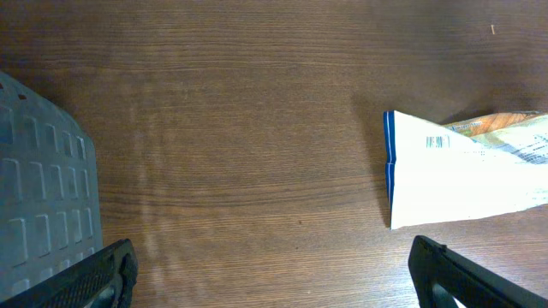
I'm wondering how far the point at (280, 254) is from the point at (467, 17). (Unit: cm)
Estimated: 39.9 cm.

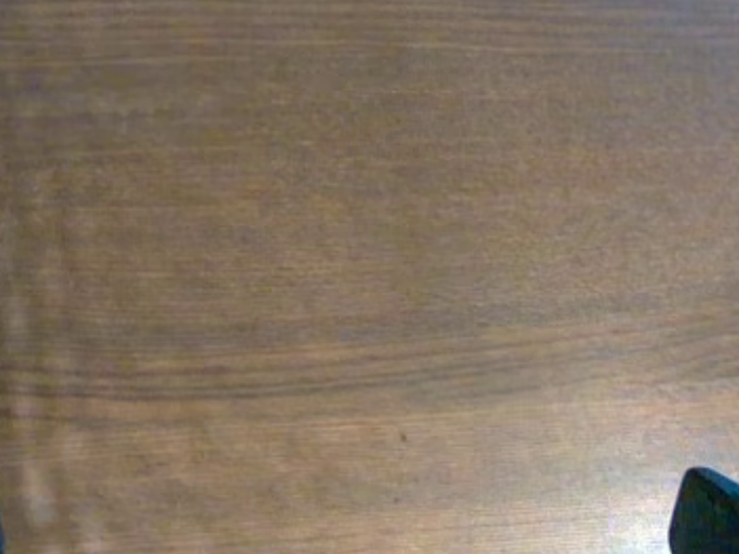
I'm wondering how far the point at (304, 542) is from the point at (567, 350). (Unit: cm)
Estimated: 15.5 cm.

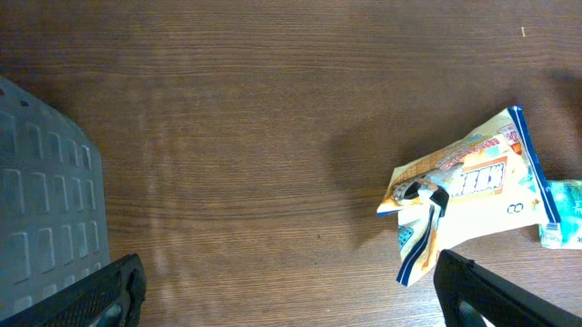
I'm wondering how far the point at (430, 220) is from the point at (318, 237). (Unit: cm)
Estimated: 11.5 cm.

